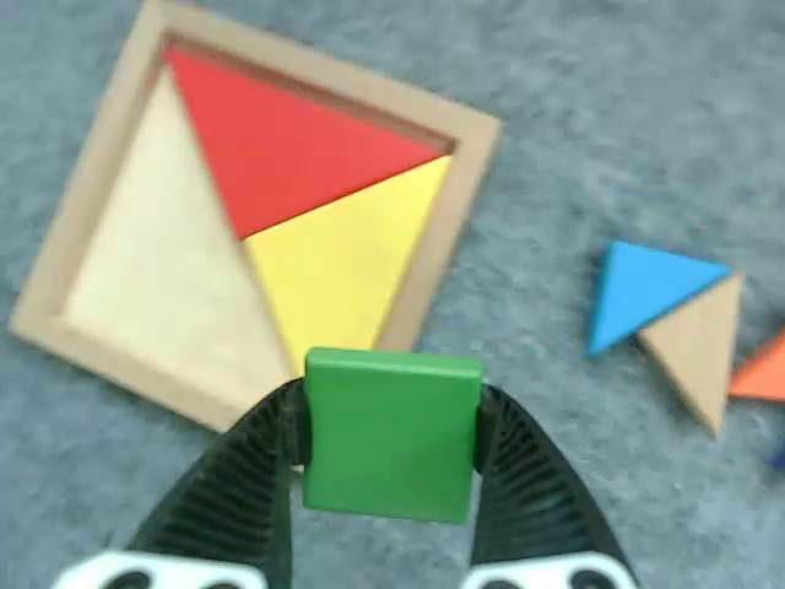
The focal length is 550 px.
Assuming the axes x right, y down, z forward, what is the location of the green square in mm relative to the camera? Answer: (-3, 24, 109)
